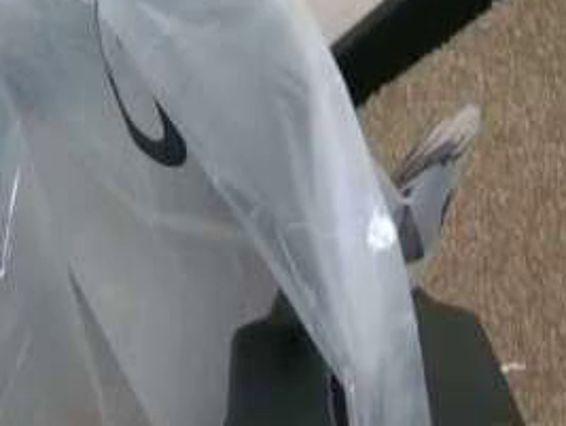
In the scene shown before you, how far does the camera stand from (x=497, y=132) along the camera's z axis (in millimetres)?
463

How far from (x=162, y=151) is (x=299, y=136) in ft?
0.13

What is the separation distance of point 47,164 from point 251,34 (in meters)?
0.07

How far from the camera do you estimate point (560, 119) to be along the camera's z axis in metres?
0.44

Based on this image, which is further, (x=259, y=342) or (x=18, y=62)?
(x=18, y=62)

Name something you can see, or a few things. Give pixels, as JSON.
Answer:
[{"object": "bag", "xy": [367, 355]}]

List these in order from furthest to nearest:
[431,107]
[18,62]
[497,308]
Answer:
1. [431,107]
2. [497,308]
3. [18,62]

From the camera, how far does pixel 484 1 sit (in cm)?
49.1

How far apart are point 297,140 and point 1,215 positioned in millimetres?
88

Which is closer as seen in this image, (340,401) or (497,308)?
(340,401)

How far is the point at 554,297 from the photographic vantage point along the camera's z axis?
404 millimetres

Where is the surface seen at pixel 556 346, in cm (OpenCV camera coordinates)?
(15.6, 5.8, 39.4)

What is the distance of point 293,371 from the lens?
0.11 meters

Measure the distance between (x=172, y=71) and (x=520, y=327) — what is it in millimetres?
344

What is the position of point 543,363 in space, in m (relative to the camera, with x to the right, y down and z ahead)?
(0.150, 0.065, 0.396)

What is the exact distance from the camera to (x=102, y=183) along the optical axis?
15.1 centimetres

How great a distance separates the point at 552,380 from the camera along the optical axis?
0.39 m

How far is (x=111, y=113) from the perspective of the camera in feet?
0.46
